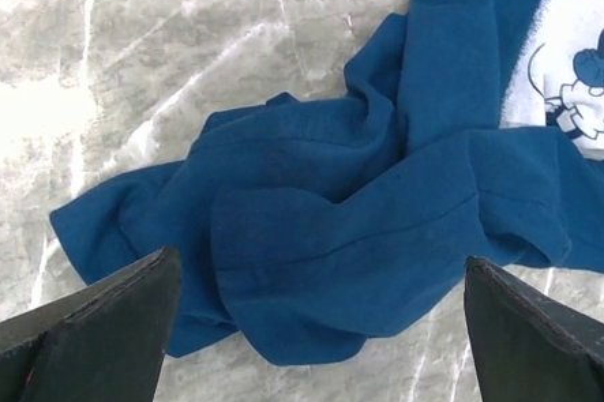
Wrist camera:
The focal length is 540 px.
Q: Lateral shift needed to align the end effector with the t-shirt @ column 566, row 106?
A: Estimate: 13.2 cm right.
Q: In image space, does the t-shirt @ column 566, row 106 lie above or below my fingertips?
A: The t-shirt @ column 566, row 106 appears above the fingertips in the picture.
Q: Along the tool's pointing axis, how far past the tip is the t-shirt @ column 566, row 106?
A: Around 15.5 cm forward.
